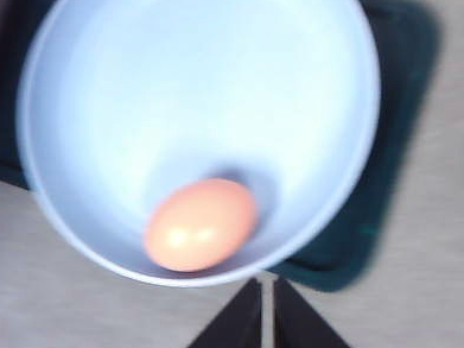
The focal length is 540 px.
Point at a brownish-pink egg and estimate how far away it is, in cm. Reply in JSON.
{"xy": [203, 222], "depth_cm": 26.2}
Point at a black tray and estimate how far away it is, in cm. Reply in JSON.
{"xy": [332, 260], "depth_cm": 28.8}
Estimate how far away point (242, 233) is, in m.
0.27
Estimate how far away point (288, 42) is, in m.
0.30
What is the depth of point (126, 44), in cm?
32.0
